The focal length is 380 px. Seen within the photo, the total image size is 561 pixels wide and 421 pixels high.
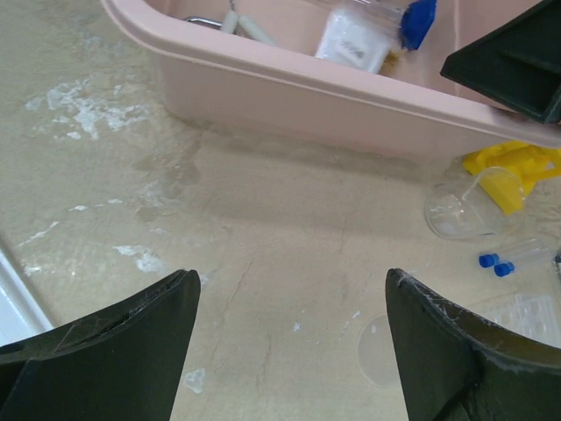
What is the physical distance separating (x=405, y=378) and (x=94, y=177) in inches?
9.87

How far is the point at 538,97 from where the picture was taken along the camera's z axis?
0.611ft

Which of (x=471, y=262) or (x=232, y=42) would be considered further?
(x=471, y=262)

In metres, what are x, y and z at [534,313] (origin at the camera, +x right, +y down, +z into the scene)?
(0.268, 0.109, 0.374)

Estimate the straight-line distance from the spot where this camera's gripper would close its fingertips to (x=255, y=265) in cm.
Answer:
15.7

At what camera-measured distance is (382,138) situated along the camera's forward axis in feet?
0.93

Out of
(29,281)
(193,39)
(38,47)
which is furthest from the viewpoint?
(38,47)

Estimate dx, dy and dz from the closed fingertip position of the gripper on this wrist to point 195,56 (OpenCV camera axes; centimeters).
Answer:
(-4.1, -9.3, 1.9)

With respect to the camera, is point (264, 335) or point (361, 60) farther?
point (361, 60)

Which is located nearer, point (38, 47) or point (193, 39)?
point (193, 39)

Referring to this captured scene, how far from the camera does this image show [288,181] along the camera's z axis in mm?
321

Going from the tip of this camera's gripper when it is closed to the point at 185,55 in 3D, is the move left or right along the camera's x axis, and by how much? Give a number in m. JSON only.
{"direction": "left", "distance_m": 0.045}

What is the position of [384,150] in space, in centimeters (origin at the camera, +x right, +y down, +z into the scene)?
(9.1, -5.2, 32.2)

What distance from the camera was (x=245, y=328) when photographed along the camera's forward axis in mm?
293

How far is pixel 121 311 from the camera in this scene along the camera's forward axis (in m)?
0.10

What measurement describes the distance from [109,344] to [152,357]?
26 millimetres

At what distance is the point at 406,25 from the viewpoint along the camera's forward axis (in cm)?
34.7

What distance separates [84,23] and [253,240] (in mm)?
208

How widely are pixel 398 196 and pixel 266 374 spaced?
0.640 ft

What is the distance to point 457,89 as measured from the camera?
0.33m

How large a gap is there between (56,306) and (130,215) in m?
0.08

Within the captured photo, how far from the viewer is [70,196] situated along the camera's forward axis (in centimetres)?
27.4

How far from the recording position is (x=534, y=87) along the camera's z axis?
0.615 feet

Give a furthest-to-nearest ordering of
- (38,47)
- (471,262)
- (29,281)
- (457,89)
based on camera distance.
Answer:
(471,262) > (457,89) > (38,47) > (29,281)

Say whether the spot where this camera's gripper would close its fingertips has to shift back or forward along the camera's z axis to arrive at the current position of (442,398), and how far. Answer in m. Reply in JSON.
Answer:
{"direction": "back", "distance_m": 0.064}

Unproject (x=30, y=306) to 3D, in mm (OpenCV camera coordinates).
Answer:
(-158, 61, 249)

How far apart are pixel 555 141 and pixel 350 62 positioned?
6.66 inches
